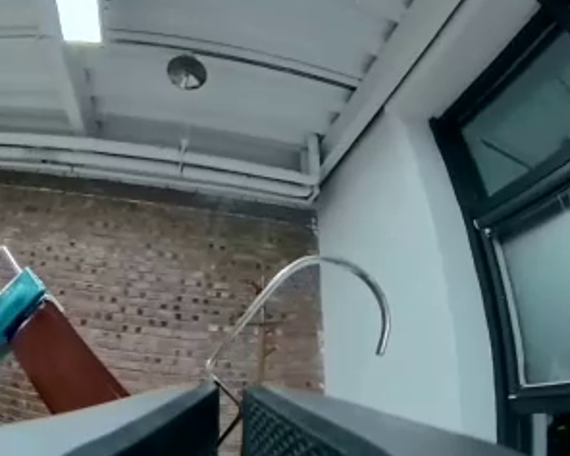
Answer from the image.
1. Find the distance between the point at <85, 52> and the camera.
1.35 m
2. Checking: how far is the point at <309, 141> from my camera right now?
2.18 m
3. How far is the point at <147, 101> to the point at <151, 241>?
0.98 m
4. I want to know how far the point at <151, 241> is from the camera.
1.88 m
